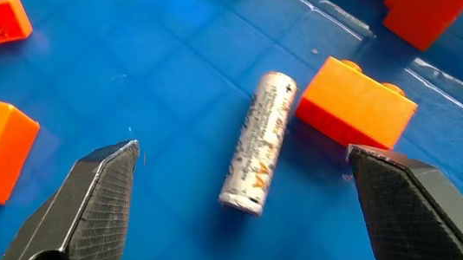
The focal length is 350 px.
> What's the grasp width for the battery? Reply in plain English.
A gripper closing on the battery needs an opening of about 1.3 cm.
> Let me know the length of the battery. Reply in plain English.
The longest visible dimension of the battery is 4.8 cm.
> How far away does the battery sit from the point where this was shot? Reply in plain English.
The camera's distance to the battery comes out to 10.7 cm.
